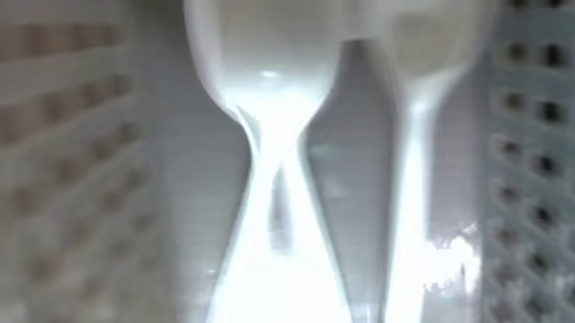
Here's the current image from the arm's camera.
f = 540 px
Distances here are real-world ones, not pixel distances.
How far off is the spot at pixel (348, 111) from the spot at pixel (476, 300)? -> 3.2in
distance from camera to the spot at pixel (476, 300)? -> 7.2in
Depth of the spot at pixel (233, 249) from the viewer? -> 7.0in
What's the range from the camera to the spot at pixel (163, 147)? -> 6.7in
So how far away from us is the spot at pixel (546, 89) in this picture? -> 5.3in
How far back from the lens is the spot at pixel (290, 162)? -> 6.8in
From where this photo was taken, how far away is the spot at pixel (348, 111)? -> 6.6in
